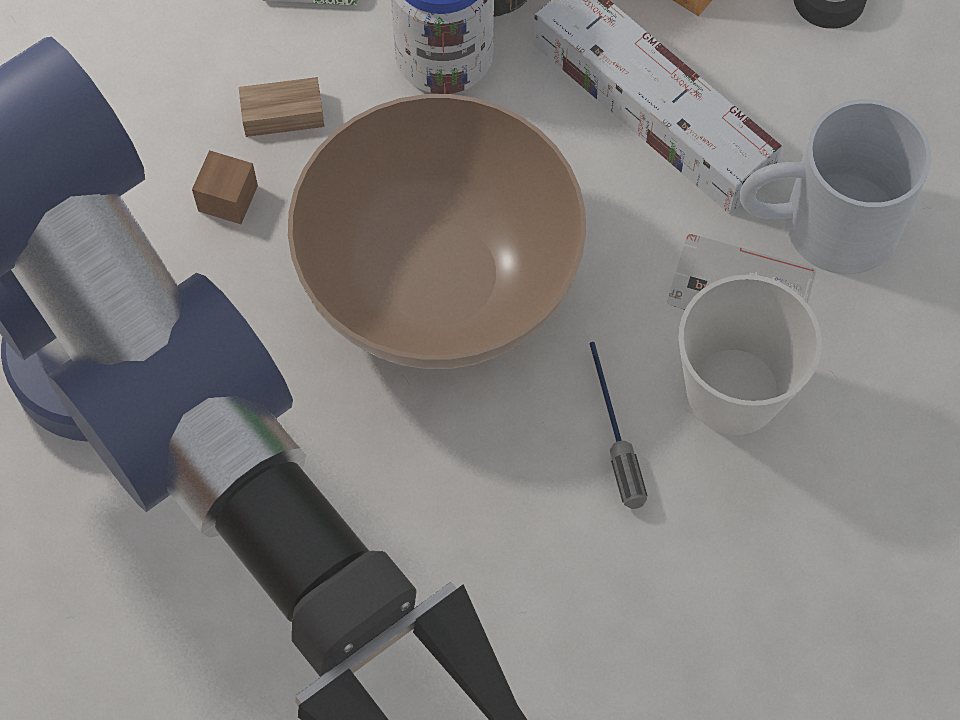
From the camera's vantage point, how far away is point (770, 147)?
1.246m

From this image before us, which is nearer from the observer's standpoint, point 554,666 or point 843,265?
point 554,666

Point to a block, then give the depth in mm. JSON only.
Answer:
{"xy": [281, 107], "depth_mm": 1280}

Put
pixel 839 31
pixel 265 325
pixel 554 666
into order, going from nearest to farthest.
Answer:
pixel 554 666 → pixel 265 325 → pixel 839 31

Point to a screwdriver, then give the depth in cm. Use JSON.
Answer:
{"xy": [622, 453], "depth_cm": 118.8}

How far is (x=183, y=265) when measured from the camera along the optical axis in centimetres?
125.6

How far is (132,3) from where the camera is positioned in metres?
1.336

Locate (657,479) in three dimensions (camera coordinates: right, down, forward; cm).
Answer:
(11.0, 7.4, 119.7)

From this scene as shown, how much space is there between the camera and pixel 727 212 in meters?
1.270

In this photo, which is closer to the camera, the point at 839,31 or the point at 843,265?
the point at 843,265

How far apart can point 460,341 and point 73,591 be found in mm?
285

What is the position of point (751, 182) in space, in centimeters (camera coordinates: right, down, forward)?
(17.0, -11.1, 120.2)

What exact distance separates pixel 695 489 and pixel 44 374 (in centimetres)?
40.9

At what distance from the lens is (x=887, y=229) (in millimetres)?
1201

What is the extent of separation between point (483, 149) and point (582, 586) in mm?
291

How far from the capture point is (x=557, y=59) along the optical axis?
1308 mm

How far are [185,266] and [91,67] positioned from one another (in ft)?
0.552

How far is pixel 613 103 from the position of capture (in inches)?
50.74

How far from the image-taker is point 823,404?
1217 mm
